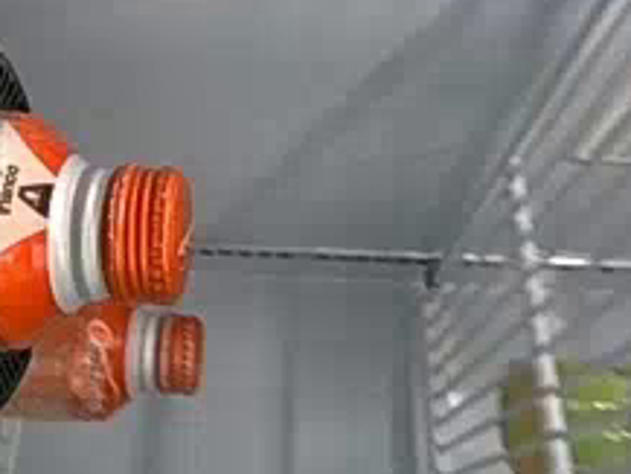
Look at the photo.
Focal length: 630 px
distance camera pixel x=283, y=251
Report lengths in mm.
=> Depth: 460 mm.
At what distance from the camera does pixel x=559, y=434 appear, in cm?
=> It's about 26.0 cm away.
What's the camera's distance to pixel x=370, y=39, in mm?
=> Somewhere near 267 mm.
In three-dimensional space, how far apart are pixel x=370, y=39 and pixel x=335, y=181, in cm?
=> My estimate is 11.9 cm.
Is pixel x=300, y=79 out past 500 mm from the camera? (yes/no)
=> no
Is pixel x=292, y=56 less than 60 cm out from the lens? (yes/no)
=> yes
